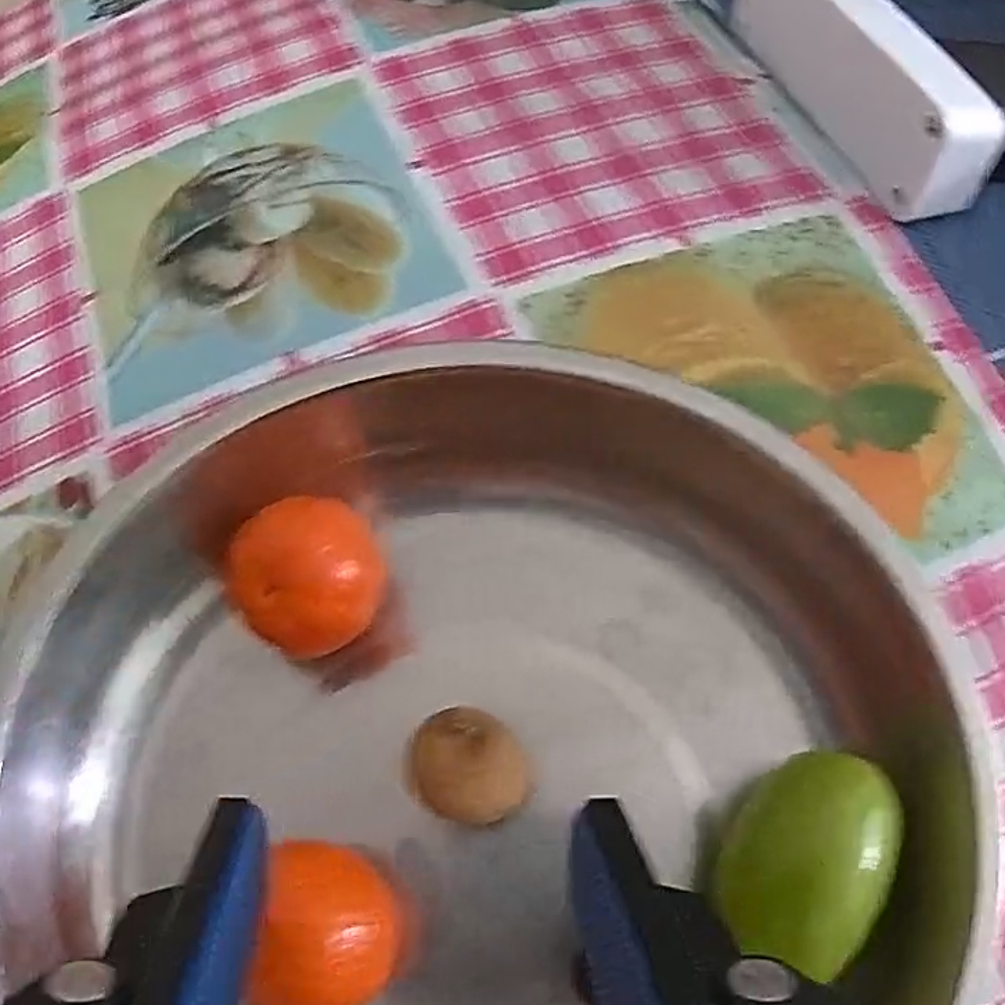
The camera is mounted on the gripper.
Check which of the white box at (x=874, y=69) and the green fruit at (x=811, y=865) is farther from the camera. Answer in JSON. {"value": "white box"}
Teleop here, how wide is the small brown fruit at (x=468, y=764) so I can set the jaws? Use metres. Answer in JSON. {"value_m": 0.028}
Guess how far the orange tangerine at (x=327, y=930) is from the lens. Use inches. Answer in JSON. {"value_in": 6.2}
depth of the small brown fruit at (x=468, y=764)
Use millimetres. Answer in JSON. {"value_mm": 174}
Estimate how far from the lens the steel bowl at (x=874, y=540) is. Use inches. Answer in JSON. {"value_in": 6.5}
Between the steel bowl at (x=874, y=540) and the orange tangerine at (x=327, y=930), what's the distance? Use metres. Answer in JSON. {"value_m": 0.140}
